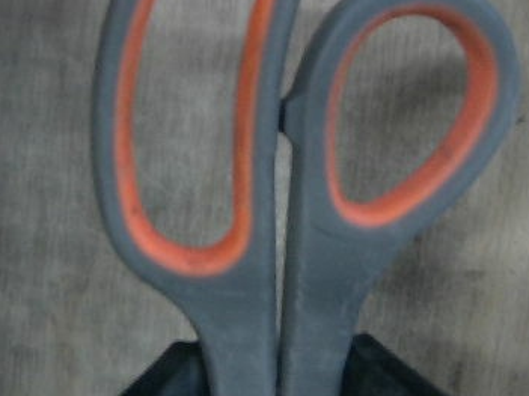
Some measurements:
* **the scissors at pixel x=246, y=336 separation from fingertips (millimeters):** 28
